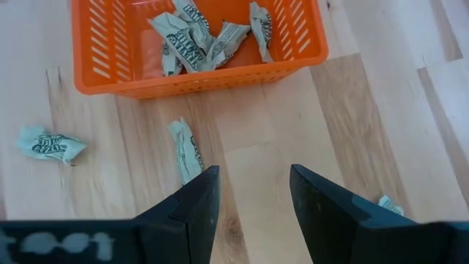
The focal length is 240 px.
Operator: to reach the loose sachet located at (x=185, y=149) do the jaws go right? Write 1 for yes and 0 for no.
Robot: 0
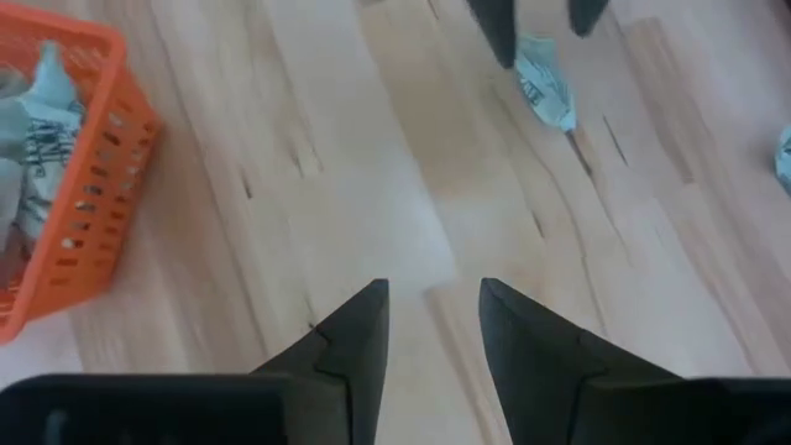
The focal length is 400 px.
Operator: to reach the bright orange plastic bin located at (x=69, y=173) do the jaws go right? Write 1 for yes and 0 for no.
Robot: 0
